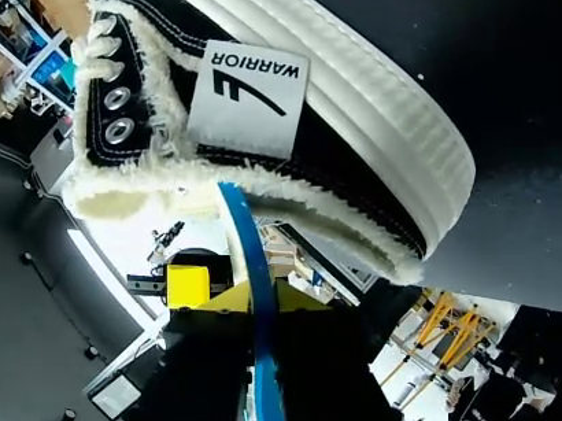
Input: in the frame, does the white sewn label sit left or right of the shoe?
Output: left
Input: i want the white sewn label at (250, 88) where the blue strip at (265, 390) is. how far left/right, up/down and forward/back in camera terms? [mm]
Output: right by 5; down by 100; back by 15
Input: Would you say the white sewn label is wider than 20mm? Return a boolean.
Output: true
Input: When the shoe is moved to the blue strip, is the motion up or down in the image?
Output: down
